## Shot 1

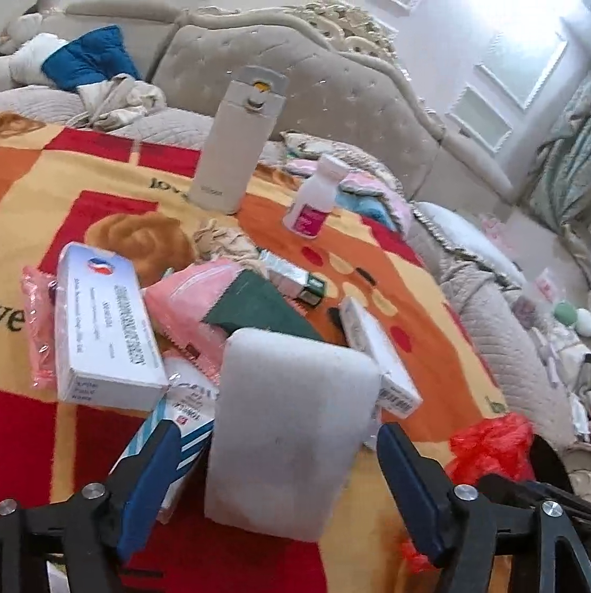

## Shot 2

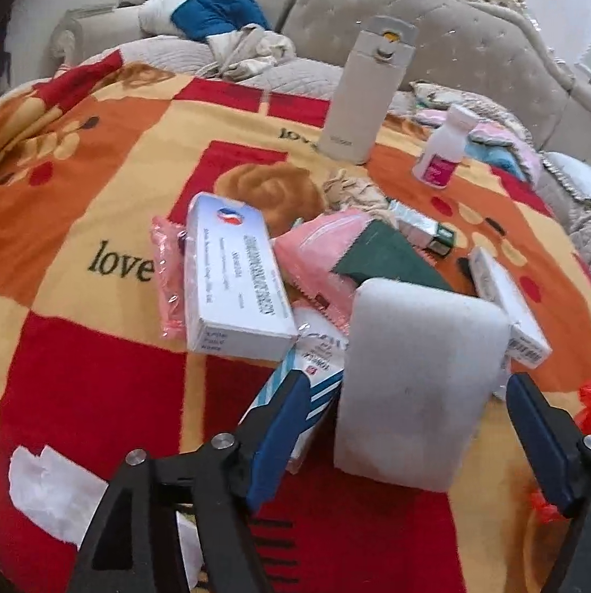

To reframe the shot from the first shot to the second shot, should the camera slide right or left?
left
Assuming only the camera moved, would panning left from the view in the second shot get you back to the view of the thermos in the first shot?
no
